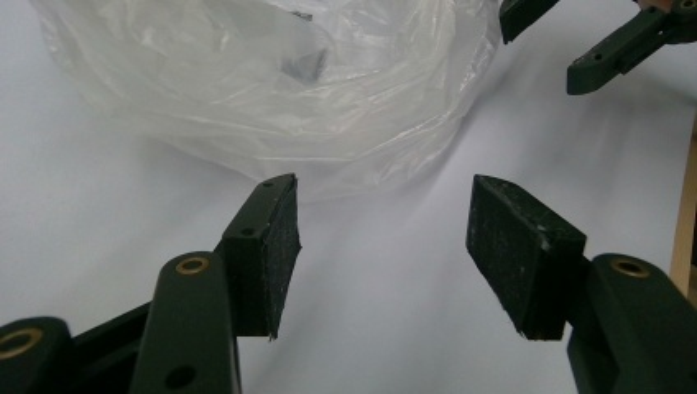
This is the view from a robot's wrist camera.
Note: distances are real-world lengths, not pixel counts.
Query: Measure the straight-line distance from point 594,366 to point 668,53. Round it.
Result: 40 cm.
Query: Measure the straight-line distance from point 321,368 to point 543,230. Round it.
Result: 11 cm.
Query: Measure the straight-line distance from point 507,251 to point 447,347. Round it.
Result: 10 cm.
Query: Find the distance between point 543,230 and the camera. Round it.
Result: 7 cm.
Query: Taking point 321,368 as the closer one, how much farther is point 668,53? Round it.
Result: 18 cm.
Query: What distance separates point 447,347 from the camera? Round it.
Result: 16 cm.
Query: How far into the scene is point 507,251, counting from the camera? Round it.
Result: 8 cm.
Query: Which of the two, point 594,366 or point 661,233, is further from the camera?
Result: Point 661,233.
